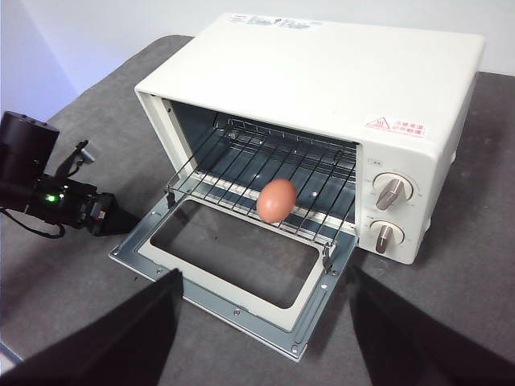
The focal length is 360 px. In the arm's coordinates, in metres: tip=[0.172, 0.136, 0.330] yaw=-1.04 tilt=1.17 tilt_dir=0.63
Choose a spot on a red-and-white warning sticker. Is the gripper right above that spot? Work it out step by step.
Red-and-white warning sticker: at (396, 125)
Going straight down, the gripper lands: below the image
Offset right in the image ≈ 0.097 m
Offset up in the image ≈ 0.207 m
Image right, in the arm's axes = (cos(yaw), sin(yaw)) = (cos(-1.04), sin(-1.04)) = (0.506, -0.862)
Image up, in the arm's axes = (-sin(yaw), cos(yaw)) = (0.862, 0.506)
Move = offset right × image right + offset up × image up = 0.097 × (0.506, -0.862) + 0.207 × (0.862, 0.506) = (0.228, 0.021) m
Goal = tip + move = (0.172, 0.136) + (0.228, 0.021) = (0.400, 0.157) m
Length of the move = √(0.228² + 0.021²) = 0.229 m
Lined up (within 0.02 m)? 0.229 ≥ 0.02, so no
